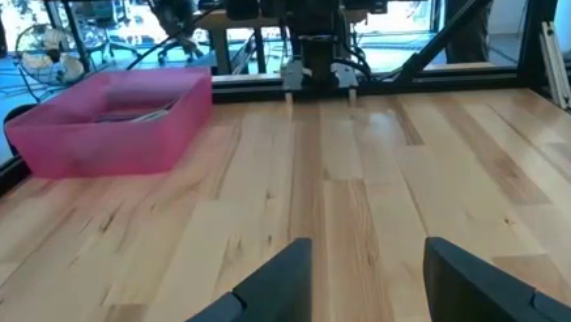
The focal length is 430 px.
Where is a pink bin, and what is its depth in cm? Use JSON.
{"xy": [77, 136], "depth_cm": 47.1}
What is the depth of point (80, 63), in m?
4.094
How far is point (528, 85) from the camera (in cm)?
72.4
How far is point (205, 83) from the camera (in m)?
0.647
